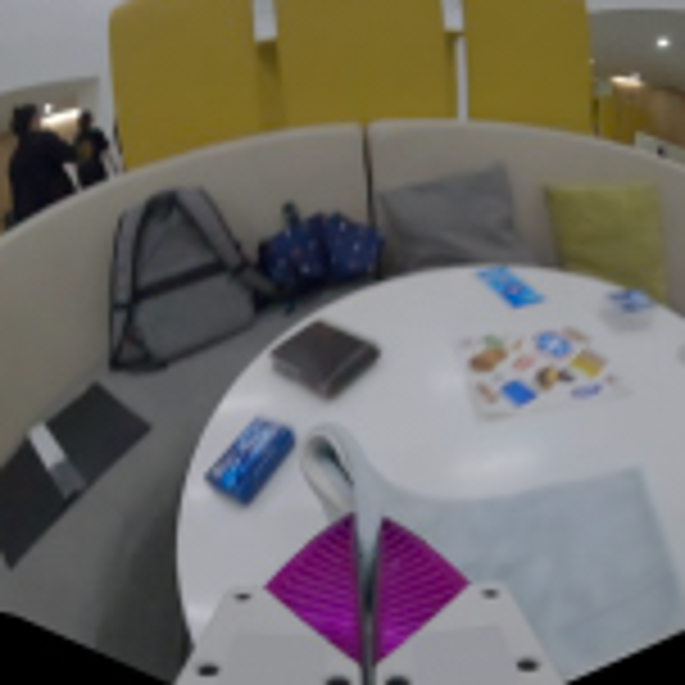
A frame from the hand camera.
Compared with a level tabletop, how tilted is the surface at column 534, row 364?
1°
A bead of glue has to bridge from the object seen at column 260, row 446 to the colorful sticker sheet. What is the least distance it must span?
20.6 centimetres
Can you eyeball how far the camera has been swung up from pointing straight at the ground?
55°
